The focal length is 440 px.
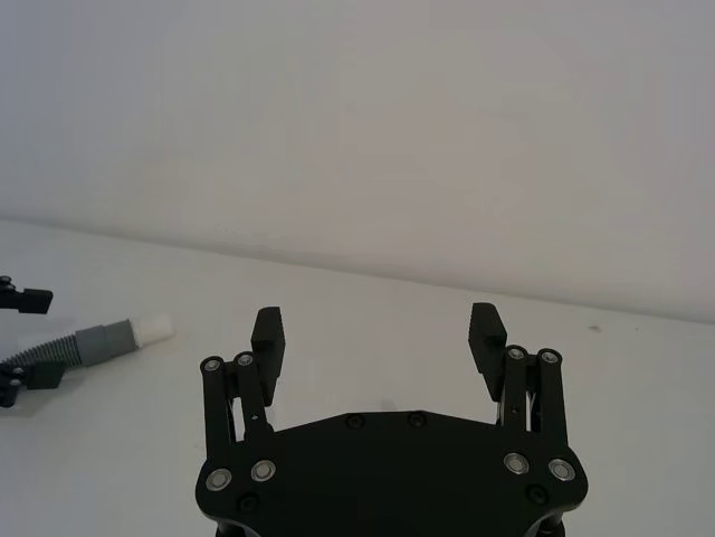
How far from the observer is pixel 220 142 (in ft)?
1.451

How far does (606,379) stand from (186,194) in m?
0.450

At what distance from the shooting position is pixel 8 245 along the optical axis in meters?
0.503

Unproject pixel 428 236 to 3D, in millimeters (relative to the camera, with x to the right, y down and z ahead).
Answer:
(69, -32, 442)

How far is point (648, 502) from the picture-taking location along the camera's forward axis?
0.803ft

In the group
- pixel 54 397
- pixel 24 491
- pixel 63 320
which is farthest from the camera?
pixel 63 320

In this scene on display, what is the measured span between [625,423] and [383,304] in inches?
8.46

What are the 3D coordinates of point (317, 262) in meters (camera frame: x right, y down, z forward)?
(-0.046, -0.007, 0.486)

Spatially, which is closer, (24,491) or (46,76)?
(24,491)

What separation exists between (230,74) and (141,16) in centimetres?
9.9

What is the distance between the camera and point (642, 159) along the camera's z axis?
35.3cm

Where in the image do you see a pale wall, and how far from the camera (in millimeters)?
[358, 112], 386 millimeters

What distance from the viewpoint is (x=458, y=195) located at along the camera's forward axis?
16.14 inches

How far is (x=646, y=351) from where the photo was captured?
356 millimetres

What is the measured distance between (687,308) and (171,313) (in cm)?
49.3

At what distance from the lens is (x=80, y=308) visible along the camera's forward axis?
0.411 m

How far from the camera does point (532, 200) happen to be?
397 mm

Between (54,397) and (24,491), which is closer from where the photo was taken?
(24,491)
